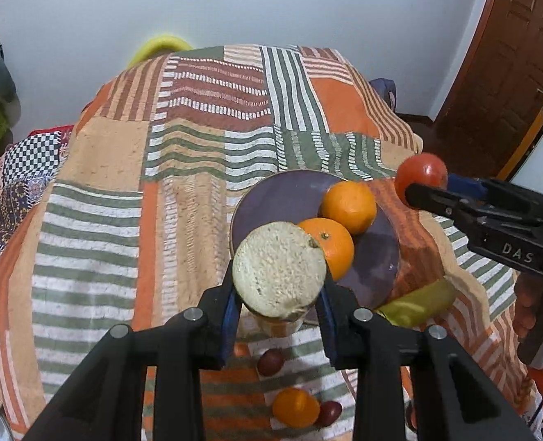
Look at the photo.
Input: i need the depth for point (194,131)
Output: I'd say 32.6 centimetres.
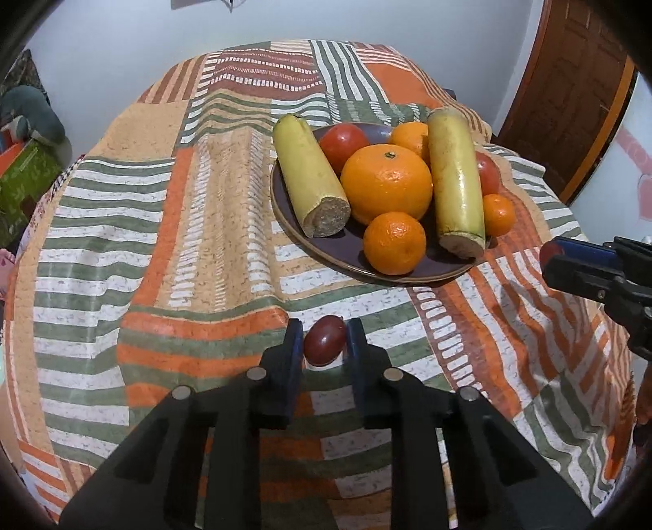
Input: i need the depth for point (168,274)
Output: I'd say 15.0 centimetres.
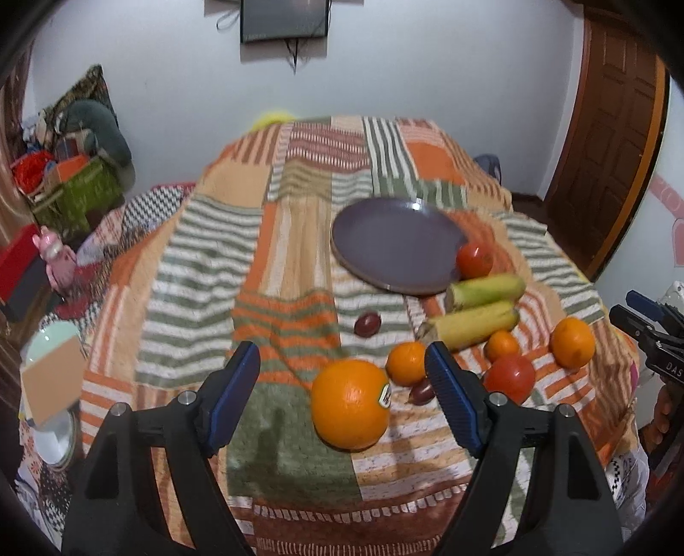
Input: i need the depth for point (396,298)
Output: I'd say 27.7 centimetres.
